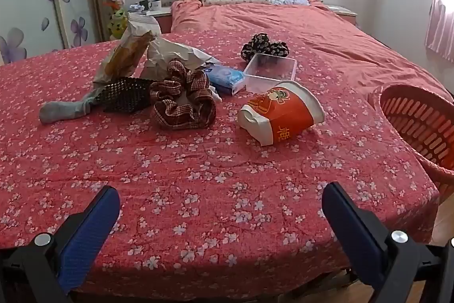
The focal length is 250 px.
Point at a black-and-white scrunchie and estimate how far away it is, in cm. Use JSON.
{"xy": [258, 45], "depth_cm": 41.6}
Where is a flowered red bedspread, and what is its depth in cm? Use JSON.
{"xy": [221, 214], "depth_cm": 20.2}
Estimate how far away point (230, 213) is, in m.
0.202
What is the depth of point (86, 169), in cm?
23.9
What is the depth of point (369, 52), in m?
1.220
